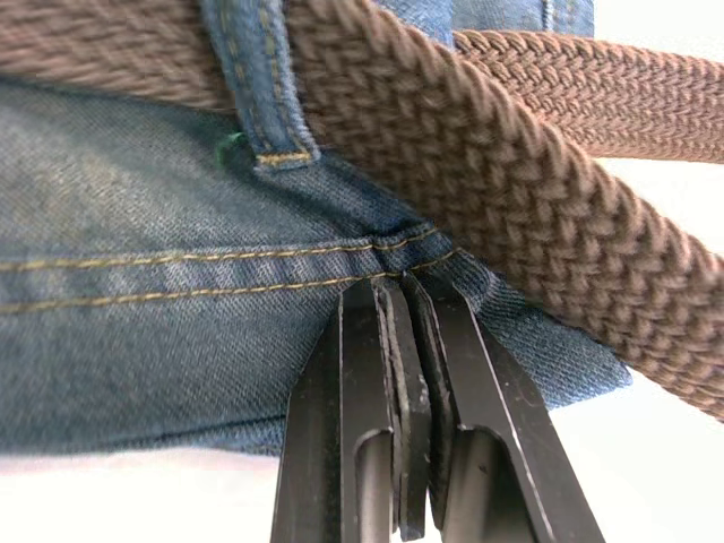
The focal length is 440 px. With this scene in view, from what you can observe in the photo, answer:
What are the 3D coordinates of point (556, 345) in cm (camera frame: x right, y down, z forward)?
(3.8, 1.6, 8.6)

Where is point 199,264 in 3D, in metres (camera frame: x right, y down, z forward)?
(-0.029, 0.000, 0.080)

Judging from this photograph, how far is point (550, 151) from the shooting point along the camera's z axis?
6.5cm

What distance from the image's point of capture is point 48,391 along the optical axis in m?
0.068

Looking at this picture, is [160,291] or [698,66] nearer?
[160,291]

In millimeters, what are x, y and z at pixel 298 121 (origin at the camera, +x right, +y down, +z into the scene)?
(-11, -26, 78)

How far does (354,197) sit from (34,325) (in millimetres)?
59

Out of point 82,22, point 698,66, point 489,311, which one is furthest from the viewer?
point 698,66

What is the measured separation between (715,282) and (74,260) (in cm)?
10.4

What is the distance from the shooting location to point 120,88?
0.243 feet

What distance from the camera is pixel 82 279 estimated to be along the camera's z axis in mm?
72

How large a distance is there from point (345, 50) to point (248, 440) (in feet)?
0.225

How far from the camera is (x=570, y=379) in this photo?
0.084 m

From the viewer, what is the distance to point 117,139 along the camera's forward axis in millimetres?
79

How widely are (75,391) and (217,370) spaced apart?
22 mm

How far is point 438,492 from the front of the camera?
0.206 feet

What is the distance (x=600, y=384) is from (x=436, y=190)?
0.049 m

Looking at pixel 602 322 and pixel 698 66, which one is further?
pixel 698 66

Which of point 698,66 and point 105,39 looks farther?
point 698,66

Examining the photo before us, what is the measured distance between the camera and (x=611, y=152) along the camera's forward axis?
12.8cm

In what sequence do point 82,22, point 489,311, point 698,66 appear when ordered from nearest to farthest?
point 82,22 → point 489,311 → point 698,66

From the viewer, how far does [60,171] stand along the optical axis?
0.074 meters
